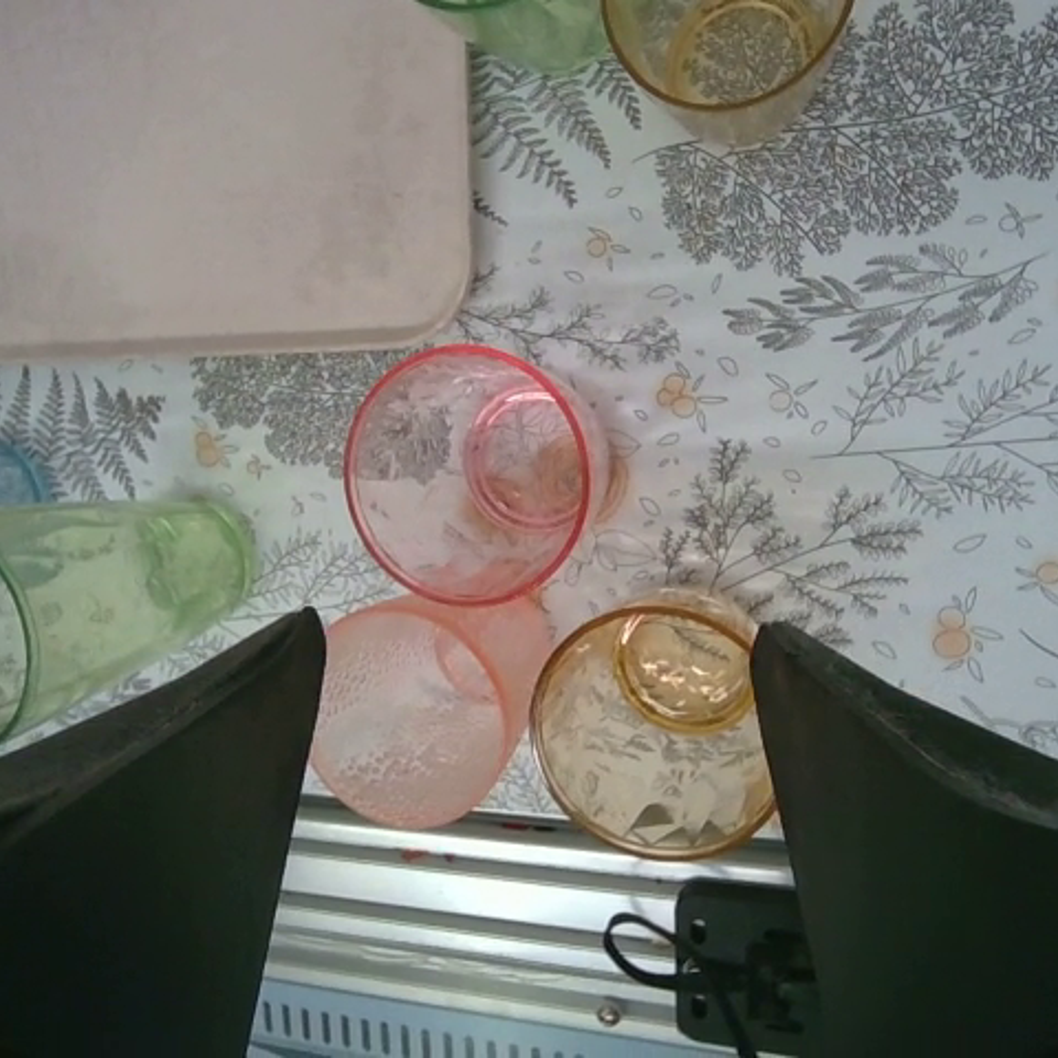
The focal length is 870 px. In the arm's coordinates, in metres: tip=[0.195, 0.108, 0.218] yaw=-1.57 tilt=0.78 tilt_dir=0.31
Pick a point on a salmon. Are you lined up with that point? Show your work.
Salmon: at (415, 717)
Where the gripper would land, going straight down: (695, 507)
Gap right in the picture ≈ -0.077 m
Gap up in the picture ≈ -0.062 m
Picture right, in the arm's axes = (cos(yaw), sin(yaw)) = (cos(-1.57), sin(-1.57)) = (0.001, -1.000)
Picture up, in the arm's axes = (-sin(yaw), cos(yaw)) = (1.000, 0.001)
Move = gap right × picture right + gap up × picture up = -0.077 × (0.001, -1.000) + (-0.062) × (1.000, 0.001) = (-0.062, 0.077) m
New position = tip + move = (0.195, 0.108) + (-0.062, 0.077) = (0.133, 0.185) m
Length of the move = √((-0.062)² + 0.077²) = 0.099 m
Lined up (within 0.02 m)? 0.099 ≥ 0.02, so no
